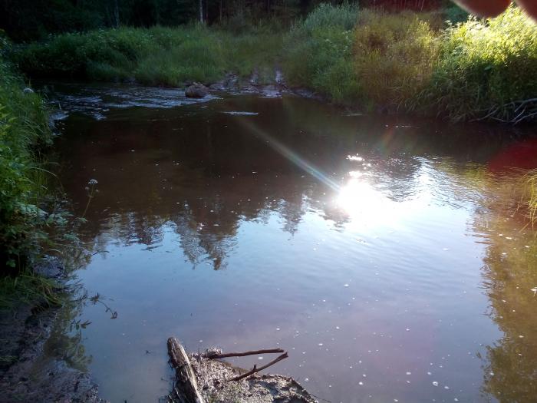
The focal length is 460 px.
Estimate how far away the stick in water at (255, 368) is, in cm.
288.9
